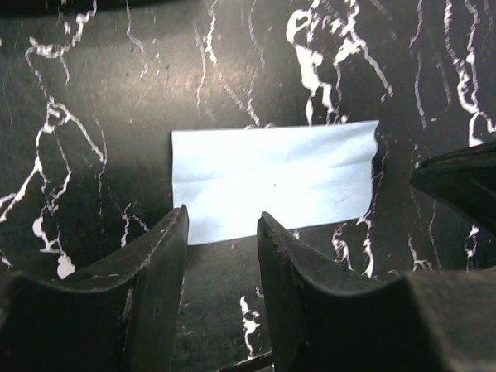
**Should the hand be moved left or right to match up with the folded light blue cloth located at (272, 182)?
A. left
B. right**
B. right

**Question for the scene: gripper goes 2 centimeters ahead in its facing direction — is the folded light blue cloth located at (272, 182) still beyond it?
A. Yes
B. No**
A. Yes

